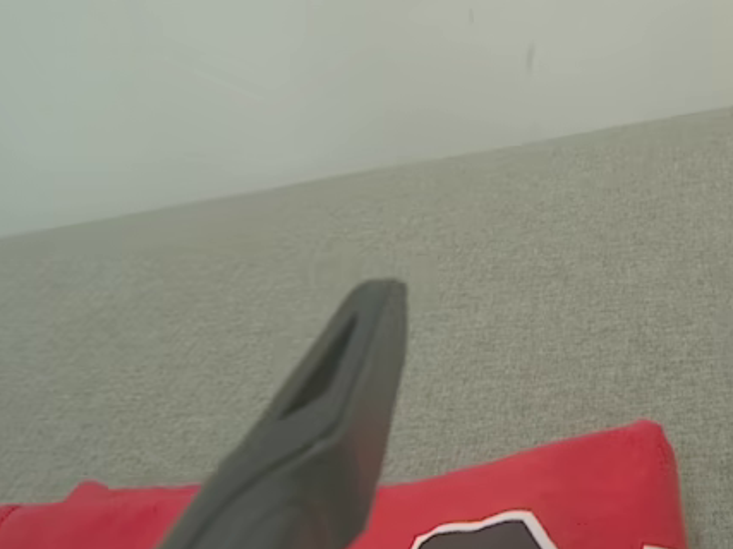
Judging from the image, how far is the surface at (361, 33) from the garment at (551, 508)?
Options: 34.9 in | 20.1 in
20.1 in

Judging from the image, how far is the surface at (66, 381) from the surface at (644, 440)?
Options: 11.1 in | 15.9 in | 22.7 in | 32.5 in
11.1 in

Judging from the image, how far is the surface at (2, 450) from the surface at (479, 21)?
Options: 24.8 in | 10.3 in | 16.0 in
16.0 in

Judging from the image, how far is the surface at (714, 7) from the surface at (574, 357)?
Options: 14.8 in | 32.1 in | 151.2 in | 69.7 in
14.8 in

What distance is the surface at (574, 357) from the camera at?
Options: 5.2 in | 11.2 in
11.2 in

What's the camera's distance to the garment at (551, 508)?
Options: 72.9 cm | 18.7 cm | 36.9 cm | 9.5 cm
18.7 cm

